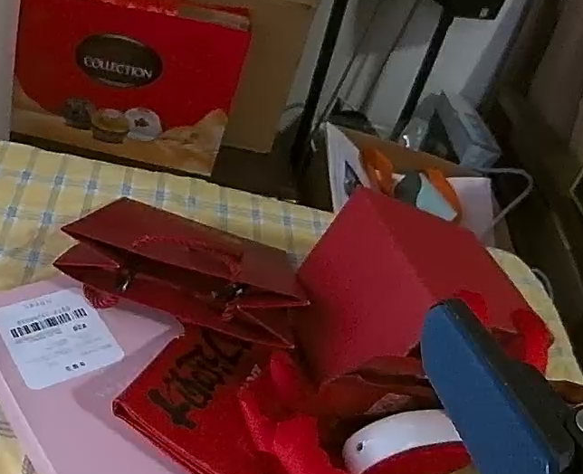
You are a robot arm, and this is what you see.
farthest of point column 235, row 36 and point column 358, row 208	point column 235, row 36
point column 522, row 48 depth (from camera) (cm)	112
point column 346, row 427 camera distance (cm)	29
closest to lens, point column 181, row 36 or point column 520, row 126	point column 181, row 36
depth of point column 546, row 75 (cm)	108
